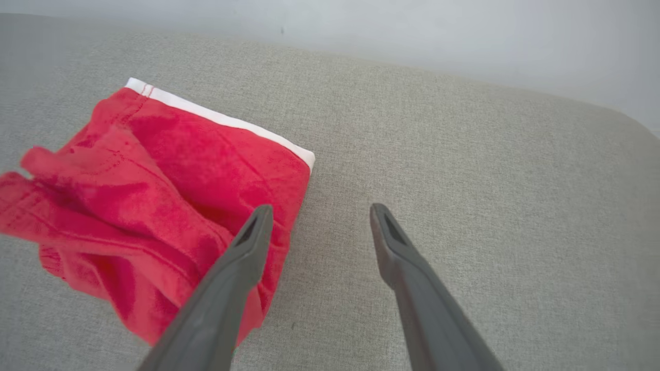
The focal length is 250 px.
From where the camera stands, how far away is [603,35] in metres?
0.326

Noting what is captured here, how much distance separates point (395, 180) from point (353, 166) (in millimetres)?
37

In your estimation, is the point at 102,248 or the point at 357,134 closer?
the point at 102,248

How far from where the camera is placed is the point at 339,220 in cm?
19.5

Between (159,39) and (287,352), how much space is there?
33.5 centimetres

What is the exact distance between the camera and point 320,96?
250 millimetres

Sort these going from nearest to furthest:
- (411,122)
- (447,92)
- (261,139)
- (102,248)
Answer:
1. (102,248)
2. (261,139)
3. (411,122)
4. (447,92)

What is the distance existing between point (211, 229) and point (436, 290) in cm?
8.9

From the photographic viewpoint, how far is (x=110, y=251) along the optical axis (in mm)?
93

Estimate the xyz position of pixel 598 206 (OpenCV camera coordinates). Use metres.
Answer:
(0.252, 0.021, 0.225)

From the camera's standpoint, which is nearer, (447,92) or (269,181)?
(269,181)

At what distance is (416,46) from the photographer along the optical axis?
0.399 meters

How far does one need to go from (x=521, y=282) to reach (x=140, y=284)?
0.245m

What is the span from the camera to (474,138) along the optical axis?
243 millimetres

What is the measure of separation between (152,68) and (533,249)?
38.6 cm

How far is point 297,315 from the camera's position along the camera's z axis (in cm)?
16.9

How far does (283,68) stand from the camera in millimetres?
266

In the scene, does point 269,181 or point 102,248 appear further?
point 269,181

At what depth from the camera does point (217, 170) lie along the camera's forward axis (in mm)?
152

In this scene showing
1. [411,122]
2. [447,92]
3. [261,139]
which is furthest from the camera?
[447,92]

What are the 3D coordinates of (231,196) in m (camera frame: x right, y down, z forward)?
(-0.057, 0.007, 0.148)

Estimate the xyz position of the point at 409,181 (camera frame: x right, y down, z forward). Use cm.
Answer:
(6.8, -0.2, 21.5)

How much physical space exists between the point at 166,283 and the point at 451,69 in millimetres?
485
